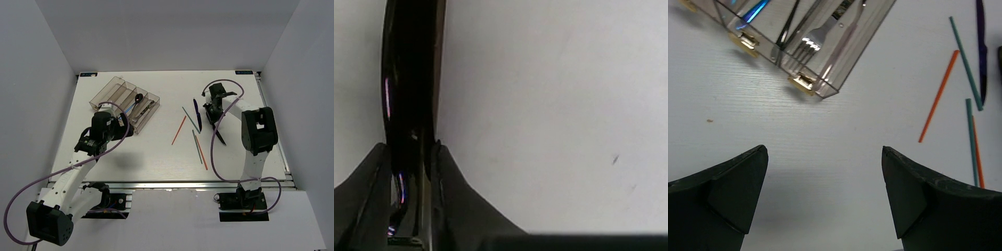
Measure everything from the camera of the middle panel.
Is it the case that point (667, 191) is closer to the camera than the dark knife @ (415, 31)? Answer yes or no. No.
distance from point (401, 201) to the dark knife @ (415, 31)? Tell me briefly. Looks like 5.7 cm.
Point (348, 245) to point (364, 92), how far? Answer in a sentence. My estimate is 7.6 cm.
Give me the depth of point (348, 245). Answer in a sentence. The depth is 6.8 cm.
